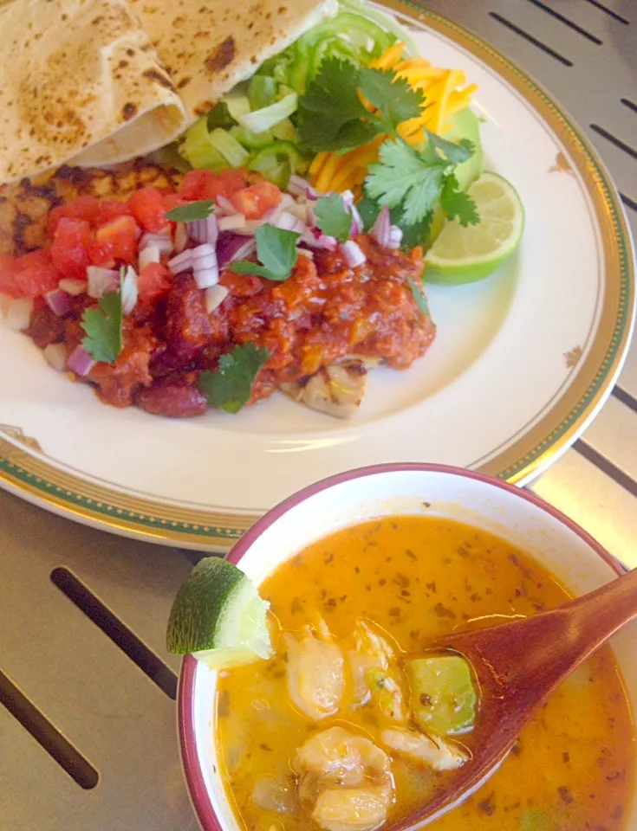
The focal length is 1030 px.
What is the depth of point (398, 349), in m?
0.382
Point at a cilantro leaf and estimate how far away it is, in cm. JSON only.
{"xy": [329, 105], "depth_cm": 40.8}
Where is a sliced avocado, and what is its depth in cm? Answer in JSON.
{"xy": [463, 170], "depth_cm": 42.3}
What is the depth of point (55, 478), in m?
0.329
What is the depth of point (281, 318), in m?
0.373
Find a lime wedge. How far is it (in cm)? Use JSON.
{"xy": [478, 238], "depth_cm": 40.6}
